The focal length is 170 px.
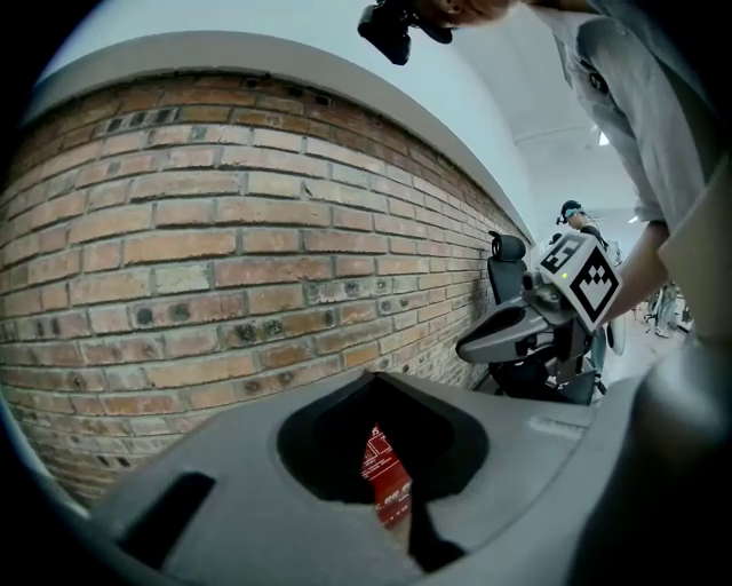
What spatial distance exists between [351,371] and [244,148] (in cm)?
58.3

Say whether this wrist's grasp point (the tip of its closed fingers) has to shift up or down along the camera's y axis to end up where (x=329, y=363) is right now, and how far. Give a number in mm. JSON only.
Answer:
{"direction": "down", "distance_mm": 125}

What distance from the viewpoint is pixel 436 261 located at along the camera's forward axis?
2.066 ft

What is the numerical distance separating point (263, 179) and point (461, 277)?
0.825 m

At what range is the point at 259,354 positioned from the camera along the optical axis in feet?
0.999

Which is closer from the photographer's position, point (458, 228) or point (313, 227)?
point (313, 227)

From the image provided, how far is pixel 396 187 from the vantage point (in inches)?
19.20

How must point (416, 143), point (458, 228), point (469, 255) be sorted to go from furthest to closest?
point (469, 255), point (458, 228), point (416, 143)

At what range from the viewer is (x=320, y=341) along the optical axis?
384 millimetres

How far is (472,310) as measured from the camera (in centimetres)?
87.8

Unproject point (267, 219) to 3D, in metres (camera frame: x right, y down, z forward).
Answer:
(-0.203, -0.142, 0.298)

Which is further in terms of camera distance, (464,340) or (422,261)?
(422,261)

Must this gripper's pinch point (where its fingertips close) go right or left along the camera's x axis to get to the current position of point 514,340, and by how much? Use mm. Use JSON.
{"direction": "right", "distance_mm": 139}

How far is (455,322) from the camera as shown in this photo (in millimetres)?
763

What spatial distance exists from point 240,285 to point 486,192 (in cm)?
135.3

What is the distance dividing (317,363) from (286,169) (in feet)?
1.447

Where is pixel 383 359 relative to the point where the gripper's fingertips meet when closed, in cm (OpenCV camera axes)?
(3.4, 15.8, 39.5)

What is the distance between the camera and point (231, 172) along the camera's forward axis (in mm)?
242

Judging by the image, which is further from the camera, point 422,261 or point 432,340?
point 432,340

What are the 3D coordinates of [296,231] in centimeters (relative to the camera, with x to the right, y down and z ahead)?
(-15.3, -12.4, 33.6)

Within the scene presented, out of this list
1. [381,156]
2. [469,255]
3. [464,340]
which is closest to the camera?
[464,340]

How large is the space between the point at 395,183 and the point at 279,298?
0.463 metres

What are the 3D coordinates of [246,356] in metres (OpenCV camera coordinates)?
(-0.245, 0.131, 0.290)

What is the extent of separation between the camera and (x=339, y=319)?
1.341 feet

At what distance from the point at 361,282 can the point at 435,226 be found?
1.290 feet

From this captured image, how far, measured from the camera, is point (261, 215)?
290mm

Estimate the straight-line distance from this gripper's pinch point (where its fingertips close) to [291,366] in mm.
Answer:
318
